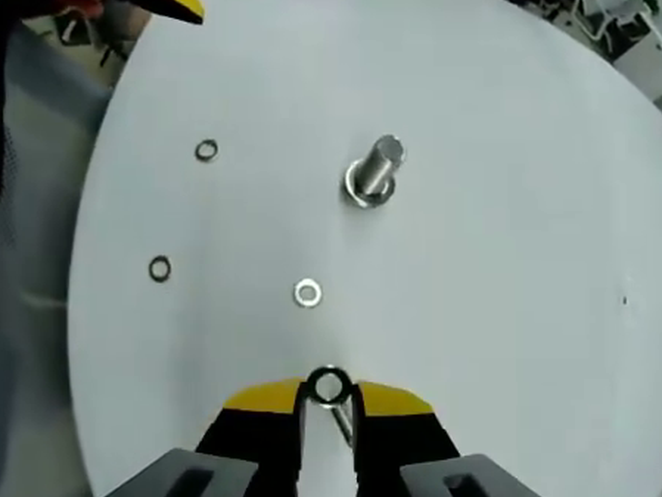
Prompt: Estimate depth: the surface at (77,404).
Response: about 0.165 metres

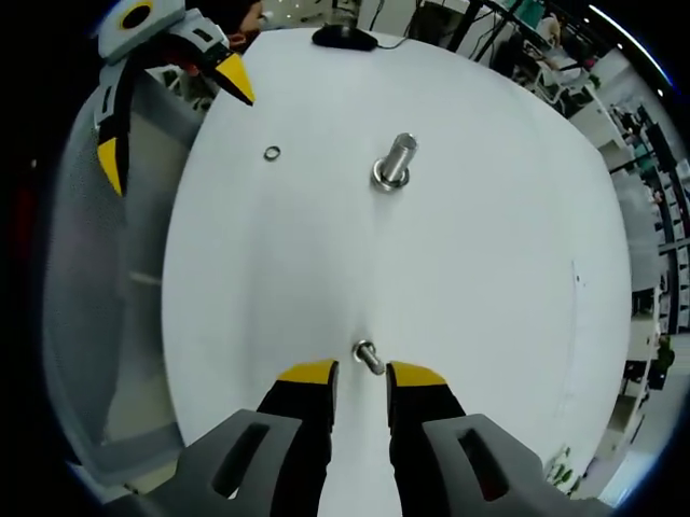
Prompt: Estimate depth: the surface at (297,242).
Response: about 0.199 metres

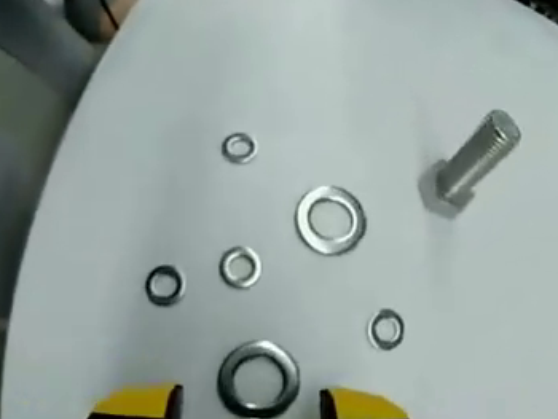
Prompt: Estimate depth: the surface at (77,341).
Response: about 0.131 metres

